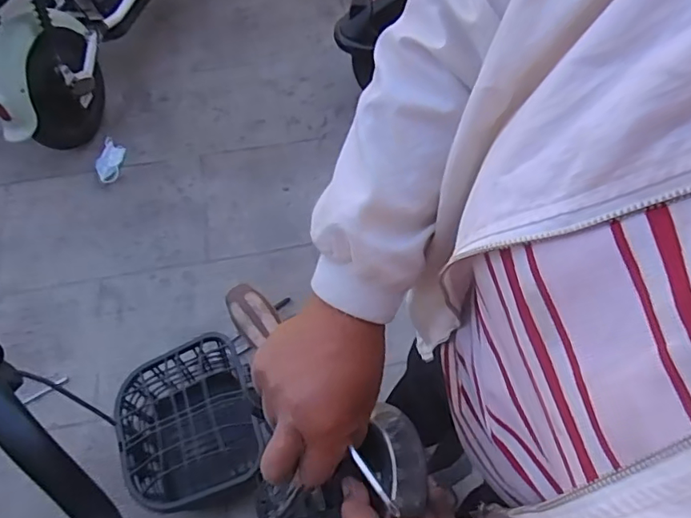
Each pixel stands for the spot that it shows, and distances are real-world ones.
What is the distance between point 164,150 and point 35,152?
17.52 inches

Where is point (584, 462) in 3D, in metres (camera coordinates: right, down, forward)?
(0.096, 0.082, 0.213)

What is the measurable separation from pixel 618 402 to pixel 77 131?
183.0 centimetres

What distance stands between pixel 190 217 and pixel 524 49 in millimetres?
1492

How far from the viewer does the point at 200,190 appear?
1.663 meters

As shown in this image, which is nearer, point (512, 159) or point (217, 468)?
point (512, 159)

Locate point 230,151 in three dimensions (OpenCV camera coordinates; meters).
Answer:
(-0.380, -0.354, 1.759)

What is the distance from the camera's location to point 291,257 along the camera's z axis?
1.539m

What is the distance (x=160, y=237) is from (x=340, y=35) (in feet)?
2.651

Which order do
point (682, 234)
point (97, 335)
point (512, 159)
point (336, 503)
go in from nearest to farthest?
point (682, 234)
point (512, 159)
point (336, 503)
point (97, 335)

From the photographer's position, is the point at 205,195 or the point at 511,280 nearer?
the point at 511,280

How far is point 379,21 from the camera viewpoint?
4.935 feet

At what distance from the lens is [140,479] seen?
106.4 centimetres

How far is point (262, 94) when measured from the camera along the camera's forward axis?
190.5cm

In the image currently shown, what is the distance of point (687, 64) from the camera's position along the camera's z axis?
16.8cm

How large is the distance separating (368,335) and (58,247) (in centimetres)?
151.4

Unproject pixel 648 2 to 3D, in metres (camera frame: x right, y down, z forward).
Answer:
(0.103, -0.087, 0.179)

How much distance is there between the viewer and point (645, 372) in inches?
7.50

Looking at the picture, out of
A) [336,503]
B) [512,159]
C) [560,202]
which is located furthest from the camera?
[336,503]

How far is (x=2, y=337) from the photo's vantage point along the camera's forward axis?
1.372 m

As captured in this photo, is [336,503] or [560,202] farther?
[336,503]

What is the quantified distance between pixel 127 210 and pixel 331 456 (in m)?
1.490

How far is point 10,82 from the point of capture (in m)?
1.489
